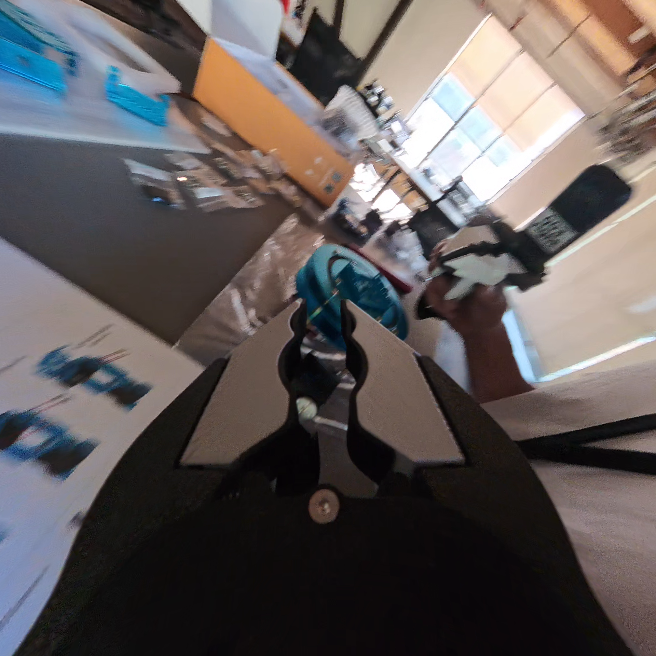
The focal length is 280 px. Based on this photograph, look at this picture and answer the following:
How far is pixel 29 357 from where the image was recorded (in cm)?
14.6

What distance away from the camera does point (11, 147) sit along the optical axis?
20.8 cm

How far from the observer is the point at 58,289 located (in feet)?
0.569

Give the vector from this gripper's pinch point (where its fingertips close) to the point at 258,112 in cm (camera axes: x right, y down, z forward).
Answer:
(-11.5, -34.4, 30.6)

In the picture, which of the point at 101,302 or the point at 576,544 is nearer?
the point at 101,302

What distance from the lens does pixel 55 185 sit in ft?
0.696

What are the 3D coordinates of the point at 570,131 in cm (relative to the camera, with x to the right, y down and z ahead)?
(409.2, -331.9, 464.6)

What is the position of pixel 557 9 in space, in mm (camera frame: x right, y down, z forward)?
(3277, -4548, 3925)

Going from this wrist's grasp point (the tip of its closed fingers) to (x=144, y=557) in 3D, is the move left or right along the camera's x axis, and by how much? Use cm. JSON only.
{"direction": "left", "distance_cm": 3.0}

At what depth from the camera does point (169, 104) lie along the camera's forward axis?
1.186 feet

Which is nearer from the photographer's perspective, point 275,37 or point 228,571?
point 228,571

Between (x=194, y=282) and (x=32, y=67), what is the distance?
9.37 inches

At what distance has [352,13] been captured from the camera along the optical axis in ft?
15.906

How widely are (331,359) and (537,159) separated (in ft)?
22.161

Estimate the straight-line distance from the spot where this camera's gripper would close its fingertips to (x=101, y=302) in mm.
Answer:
156

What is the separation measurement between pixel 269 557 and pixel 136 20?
398.4 centimetres

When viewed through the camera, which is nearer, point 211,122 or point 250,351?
point 250,351

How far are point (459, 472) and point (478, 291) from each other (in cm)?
30.2

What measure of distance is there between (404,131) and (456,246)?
5033 millimetres

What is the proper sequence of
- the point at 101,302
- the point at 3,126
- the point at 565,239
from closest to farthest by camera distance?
1. the point at 101,302
2. the point at 3,126
3. the point at 565,239

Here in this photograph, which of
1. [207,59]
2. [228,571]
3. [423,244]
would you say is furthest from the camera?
[423,244]

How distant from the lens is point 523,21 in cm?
425.8

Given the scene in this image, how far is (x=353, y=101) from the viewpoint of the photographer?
26.10 inches

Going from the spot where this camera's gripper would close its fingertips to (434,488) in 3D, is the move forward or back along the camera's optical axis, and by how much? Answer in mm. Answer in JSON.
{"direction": "back", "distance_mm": 94}

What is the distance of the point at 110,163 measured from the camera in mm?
260

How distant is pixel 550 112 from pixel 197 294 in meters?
6.936

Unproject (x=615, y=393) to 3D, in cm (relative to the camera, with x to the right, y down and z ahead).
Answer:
(30.4, 6.9, 29.1)
